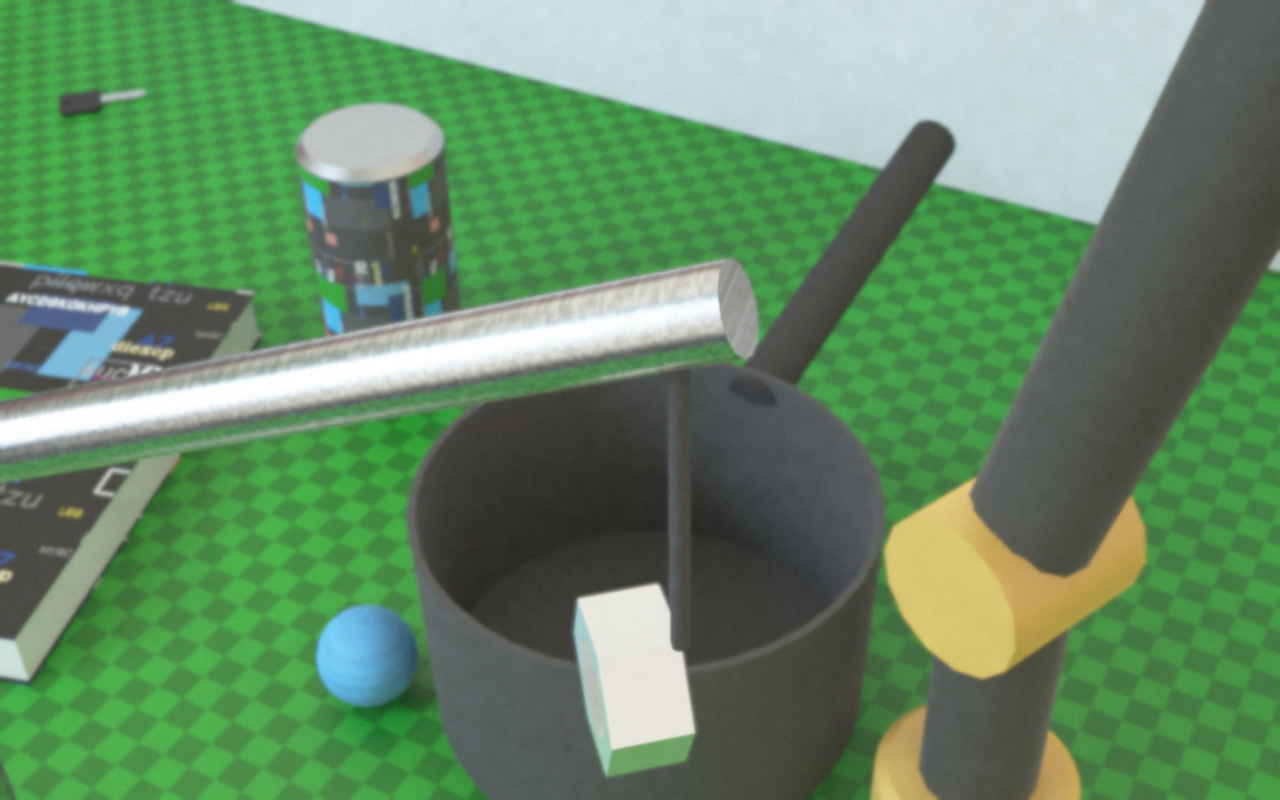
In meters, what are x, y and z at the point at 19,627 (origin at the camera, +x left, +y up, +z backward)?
(0.239, -0.088, -0.646)

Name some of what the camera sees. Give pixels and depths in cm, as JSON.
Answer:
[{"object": "can", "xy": [378, 217], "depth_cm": 73.5}, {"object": "pot", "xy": [600, 526], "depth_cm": 71.0}]

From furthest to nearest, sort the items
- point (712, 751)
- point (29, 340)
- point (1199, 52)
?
point (29, 340) > point (712, 751) > point (1199, 52)

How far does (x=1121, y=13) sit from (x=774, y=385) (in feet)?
1.051

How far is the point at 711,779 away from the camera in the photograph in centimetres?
56.9

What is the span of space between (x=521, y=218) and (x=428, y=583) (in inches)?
15.25

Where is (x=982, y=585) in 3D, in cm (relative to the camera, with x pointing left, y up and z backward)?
(-9.9, -5.3, -48.2)

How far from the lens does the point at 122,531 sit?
0.720m

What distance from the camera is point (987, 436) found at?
0.766 m

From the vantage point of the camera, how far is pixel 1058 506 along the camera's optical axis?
46.0cm

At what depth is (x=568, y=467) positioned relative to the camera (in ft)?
2.249

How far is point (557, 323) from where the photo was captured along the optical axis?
0.224m

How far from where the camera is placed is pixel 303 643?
2.208 ft

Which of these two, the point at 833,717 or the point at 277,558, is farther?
the point at 277,558

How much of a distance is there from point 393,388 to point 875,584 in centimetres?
38.1

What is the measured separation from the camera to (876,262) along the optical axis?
0.700 m

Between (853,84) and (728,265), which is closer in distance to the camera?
(728,265)

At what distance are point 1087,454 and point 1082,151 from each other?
47.8cm
